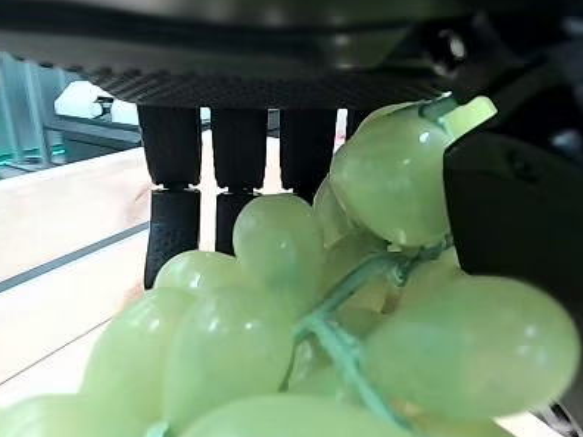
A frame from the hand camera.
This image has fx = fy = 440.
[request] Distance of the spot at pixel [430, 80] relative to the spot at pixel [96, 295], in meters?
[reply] 0.295 m.
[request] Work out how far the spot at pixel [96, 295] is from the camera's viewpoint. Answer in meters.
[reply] 0.305 m.
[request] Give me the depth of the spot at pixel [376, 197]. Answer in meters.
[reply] 0.077 m.
